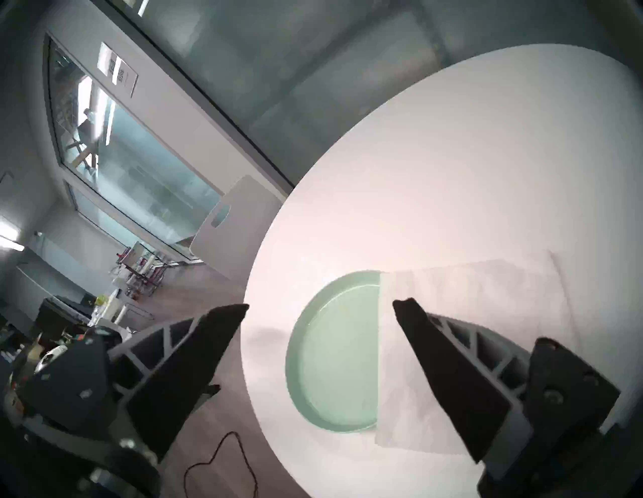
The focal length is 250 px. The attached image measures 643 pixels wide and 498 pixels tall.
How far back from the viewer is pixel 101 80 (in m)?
1.075

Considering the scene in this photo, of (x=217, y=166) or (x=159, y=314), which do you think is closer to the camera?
(x=217, y=166)

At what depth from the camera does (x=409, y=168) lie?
0.438 metres

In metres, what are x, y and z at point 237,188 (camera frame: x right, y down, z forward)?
(-0.377, -0.271, 1.132)

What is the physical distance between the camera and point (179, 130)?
1.262 metres

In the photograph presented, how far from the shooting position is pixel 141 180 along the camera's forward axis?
7.260 ft

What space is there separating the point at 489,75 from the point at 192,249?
110.7cm

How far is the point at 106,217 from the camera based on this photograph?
13.432 feet

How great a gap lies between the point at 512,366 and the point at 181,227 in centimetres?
326.2

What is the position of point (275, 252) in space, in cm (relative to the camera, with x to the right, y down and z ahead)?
(-9.9, 1.4, 57.6)

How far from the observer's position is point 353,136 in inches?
27.77

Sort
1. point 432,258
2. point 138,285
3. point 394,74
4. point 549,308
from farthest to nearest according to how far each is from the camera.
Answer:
point 138,285
point 394,74
point 432,258
point 549,308

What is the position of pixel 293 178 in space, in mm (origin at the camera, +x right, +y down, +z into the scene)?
(-141, -396, 1412)

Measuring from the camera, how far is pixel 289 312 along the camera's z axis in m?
0.409

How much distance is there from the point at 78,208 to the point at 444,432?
7036mm

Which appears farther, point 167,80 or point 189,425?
point 189,425

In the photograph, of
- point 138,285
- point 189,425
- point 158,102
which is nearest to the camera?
point 158,102

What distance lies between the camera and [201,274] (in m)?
3.354

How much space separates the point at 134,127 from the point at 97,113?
490 millimetres

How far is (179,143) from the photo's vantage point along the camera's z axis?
1372 millimetres

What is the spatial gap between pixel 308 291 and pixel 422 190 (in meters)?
0.249

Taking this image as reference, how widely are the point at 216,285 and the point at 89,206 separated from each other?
11.685ft

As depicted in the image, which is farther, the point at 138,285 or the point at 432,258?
the point at 138,285
